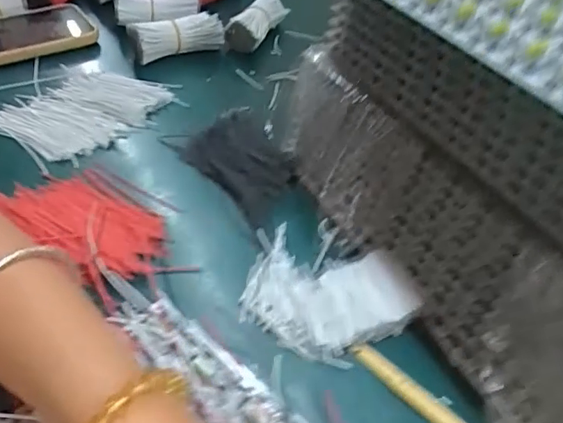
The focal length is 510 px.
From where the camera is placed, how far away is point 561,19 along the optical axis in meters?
0.287

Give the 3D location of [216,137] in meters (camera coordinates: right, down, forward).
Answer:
(-0.052, -0.059, 0.398)

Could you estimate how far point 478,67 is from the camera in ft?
0.866

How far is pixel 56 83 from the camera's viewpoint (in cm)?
42.8

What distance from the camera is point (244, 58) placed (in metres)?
0.503

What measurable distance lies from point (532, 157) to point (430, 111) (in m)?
0.066

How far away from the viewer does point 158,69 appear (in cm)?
47.1

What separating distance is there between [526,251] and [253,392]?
0.488ft

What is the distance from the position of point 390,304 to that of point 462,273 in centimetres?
4.3

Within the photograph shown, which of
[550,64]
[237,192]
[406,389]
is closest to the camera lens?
[550,64]

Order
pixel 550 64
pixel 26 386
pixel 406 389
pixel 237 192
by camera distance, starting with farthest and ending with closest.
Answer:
pixel 237 192
pixel 406 389
pixel 550 64
pixel 26 386

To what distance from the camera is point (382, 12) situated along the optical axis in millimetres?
317

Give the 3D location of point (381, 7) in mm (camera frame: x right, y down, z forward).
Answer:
(61, -126, 317)

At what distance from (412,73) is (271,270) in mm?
146

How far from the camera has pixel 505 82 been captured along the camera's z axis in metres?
0.253

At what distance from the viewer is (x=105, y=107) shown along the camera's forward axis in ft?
1.357

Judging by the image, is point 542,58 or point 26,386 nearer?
point 26,386

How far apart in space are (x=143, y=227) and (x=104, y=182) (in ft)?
0.173

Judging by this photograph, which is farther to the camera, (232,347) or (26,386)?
(232,347)

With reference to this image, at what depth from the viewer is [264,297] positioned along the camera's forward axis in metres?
0.301

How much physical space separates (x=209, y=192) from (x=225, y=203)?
1.7 centimetres

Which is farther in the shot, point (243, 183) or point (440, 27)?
point (243, 183)

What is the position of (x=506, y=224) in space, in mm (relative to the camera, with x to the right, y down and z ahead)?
(111, 6, 266)
